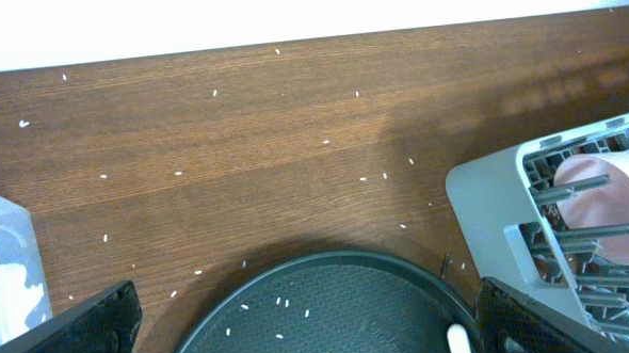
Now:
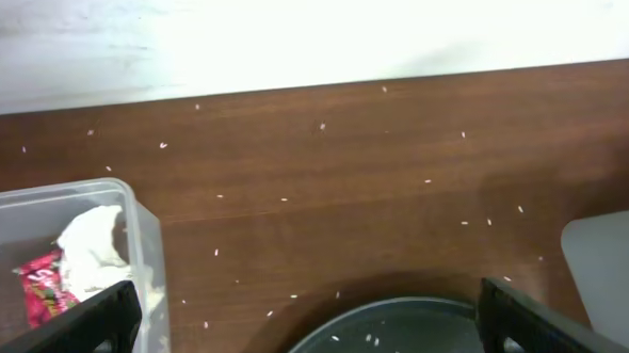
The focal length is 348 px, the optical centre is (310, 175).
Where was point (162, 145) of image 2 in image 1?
[22, 123]
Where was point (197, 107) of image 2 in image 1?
[65, 77]
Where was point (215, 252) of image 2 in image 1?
[104, 237]
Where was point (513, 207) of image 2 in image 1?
[405, 160]
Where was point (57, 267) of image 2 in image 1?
out of view
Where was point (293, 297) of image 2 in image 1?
[197, 273]
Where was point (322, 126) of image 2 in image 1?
[214, 92]
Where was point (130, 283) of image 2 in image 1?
on the gripper
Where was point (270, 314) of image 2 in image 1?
[174, 294]
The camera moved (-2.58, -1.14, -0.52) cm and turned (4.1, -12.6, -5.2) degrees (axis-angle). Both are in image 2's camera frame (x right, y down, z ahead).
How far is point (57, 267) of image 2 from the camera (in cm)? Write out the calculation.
Same point in image 1: out of view, so can't triangulate
Estimated depth ≈ 32.7 cm
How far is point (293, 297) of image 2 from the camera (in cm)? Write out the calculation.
Same point in image 1: (197, 273)
Lens distortion: small
Corrected for the turn = (197, 273) rotated by (-4.1, 12.6, 5.2) degrees = (266, 288)
Parallax in x = 266 - 293 = -27 px
Pixels from centre = 266 - 310 = -44 px
Depth = (focal length · move right - pixels from centre · move ahead) / parallax = (348 · (-2.58) - (-44) · (-0.52)) / (-27) = (-897.84 - 22.88) / (-27) = -920.72 / (-27) = 34.1 cm
